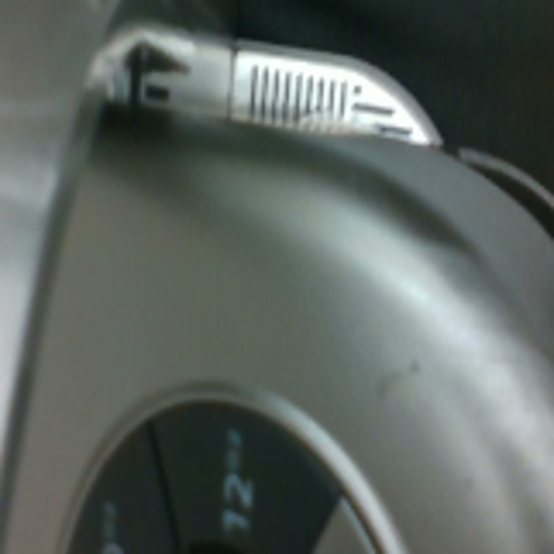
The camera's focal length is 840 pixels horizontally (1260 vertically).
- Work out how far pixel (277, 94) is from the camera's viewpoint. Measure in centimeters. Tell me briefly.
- The depth is 43.0 cm.
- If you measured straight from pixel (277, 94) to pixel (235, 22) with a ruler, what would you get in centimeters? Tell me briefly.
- About 3.3 cm.
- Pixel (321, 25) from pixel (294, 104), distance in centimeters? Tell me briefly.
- My estimate is 3.8 cm.
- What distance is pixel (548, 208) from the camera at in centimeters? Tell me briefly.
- Around 44.9 cm.
